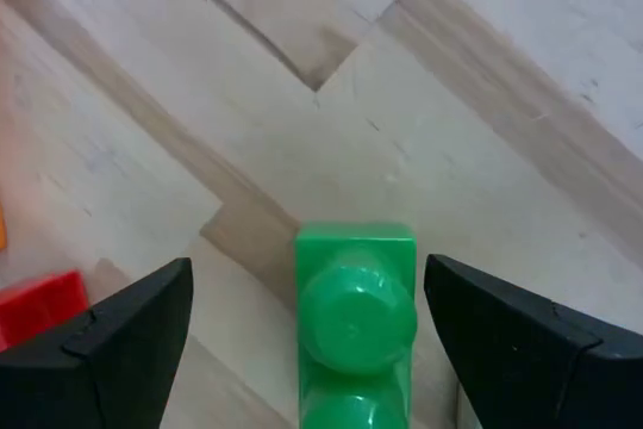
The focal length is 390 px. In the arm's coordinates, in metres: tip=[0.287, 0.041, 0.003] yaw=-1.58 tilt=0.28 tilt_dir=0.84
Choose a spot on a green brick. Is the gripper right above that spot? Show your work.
Green brick: at (355, 311)
Where the gripper would land: (320, 279)
Error right in the picture ~ 0.010 m
Error up in the picture ~ 0.001 m
Picture right, in the arm's axes = (cos(yaw), sin(yaw)) = (cos(-1.58), sin(-1.58)) = (-0.009, -1.000)
Picture up, in the arm's axes = (-sin(yaw), cos(yaw)) = (1.000, -0.009)
Move = error right * picture right + error up * picture up = 0.010 * (-0.009, -1.000) + 0.001 * (1.000, -0.009) = (0.001, -0.010) m
New position = tip + move = (0.287, 0.041) + (0.001, -0.010) = (0.288, 0.031) m
Length of the move = sqrt(0.001**2 + (-0.010)**2) = 0.010 m
Lined up (within 0.02 m)? 0.010 < 0.02, so yes
